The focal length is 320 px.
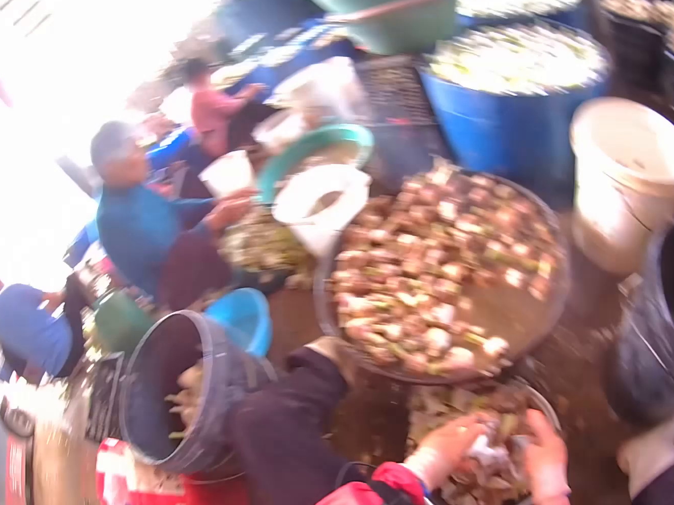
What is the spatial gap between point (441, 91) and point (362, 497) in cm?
96.2

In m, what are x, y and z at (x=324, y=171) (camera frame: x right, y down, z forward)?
(-0.045, -0.292, 1.117)

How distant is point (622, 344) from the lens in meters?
0.40

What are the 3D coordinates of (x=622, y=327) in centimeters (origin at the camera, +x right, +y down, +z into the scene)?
(54.9, 13.5, 40.4)

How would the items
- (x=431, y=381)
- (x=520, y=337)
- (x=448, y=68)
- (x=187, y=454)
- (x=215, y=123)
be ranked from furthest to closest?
(x=215, y=123) → (x=448, y=68) → (x=431, y=381) → (x=520, y=337) → (x=187, y=454)

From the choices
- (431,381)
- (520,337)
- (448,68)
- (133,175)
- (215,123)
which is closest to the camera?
(520,337)

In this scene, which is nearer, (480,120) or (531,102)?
(531,102)

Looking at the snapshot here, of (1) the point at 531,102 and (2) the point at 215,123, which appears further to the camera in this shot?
(2) the point at 215,123

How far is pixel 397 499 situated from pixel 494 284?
47.8 cm

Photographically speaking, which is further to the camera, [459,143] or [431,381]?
[459,143]

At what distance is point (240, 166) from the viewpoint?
5.312ft

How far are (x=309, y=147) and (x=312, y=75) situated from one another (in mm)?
665

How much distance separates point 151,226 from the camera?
3.588 feet

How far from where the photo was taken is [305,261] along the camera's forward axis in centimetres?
116.0

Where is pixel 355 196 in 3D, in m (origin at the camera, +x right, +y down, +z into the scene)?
(0.055, -0.169, 0.934)

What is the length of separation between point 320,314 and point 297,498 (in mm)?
439

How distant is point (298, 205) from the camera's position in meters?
1.06

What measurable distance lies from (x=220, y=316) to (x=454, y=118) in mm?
1079

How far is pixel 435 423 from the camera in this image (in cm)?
55.2

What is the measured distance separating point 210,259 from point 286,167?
73.2 centimetres

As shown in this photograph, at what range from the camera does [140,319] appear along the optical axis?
1.30m

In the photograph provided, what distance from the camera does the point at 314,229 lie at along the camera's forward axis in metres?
0.89

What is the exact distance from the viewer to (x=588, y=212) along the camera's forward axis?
0.59 m
